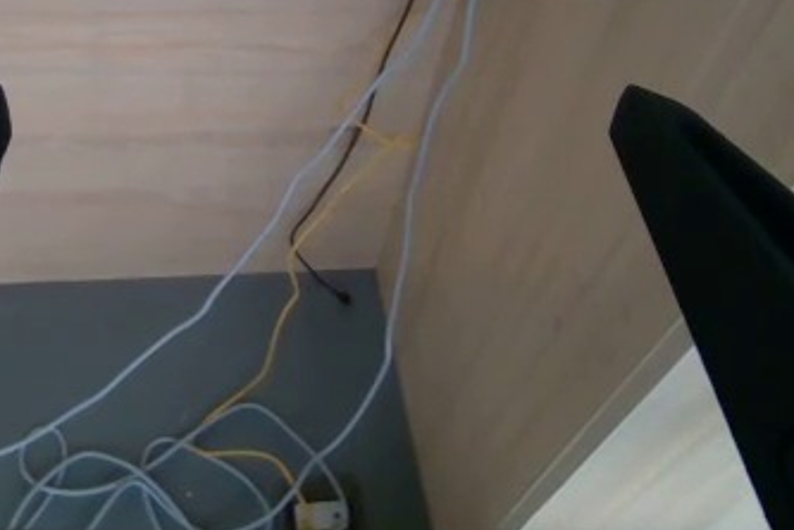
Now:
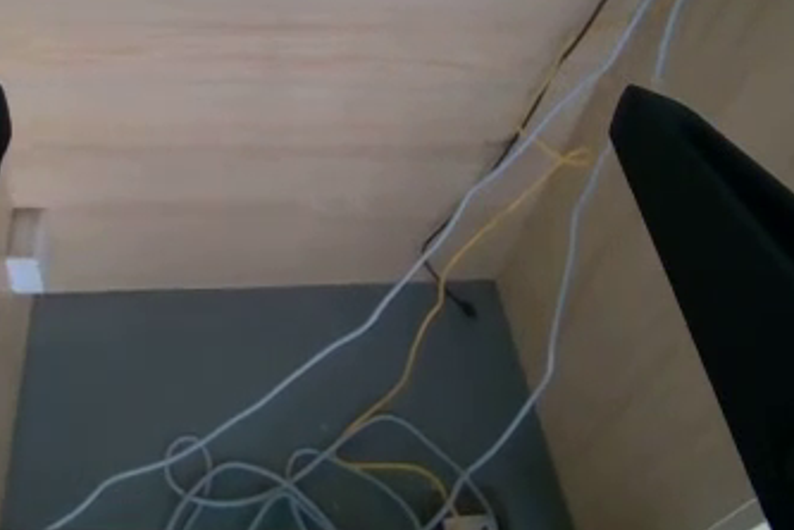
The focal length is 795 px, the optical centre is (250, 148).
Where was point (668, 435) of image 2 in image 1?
[488, 419]
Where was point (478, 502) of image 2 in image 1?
[331, 488]
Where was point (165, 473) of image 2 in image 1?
[19, 463]
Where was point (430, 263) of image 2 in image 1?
[299, 252]
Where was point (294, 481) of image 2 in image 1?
[147, 469]
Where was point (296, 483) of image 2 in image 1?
[149, 471]
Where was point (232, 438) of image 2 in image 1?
[90, 423]
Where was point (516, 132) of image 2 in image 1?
[362, 119]
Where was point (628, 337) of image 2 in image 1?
[460, 322]
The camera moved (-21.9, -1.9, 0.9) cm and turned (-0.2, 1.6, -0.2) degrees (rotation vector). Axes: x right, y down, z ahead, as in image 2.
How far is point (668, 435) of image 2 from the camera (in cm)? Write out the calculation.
In image 1: (488, 419)
Lens distortion: small
With the camera's turn undone = (488, 419) rotated by (0.2, -1.6, 0.2) degrees = (463, 415)
Disparity in x = 463 - 668 = -205 px
Pixels from centre = 463 - 250 = 213 px
Depth = (focal length * move right - pixels from centre * move ahead) / disparity = (795 * (-21.9) - 213 * 0.9) / (-205) = (-17410.5 - 191.7) / (-205) = -17602.2 / (-205) = 85.9 cm
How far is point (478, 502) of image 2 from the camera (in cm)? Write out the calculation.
In image 1: (331, 488)
Lens distortion: small
With the camera's turn undone = (331, 488) rotated by (0.2, -1.6, 0.2) degrees = (307, 484)
Disparity in x = 307 - 478 = -171 px
Pixels from centre = 307 - 250 = 57 px
Depth = (focal length * move right - pixels from centre * move ahead) / disparity = (795 * (-21.9) - 57 * 0.9) / (-171) = (-17410.5 - 51.3) / (-171) = -17461.8 / (-171) = 102.1 cm
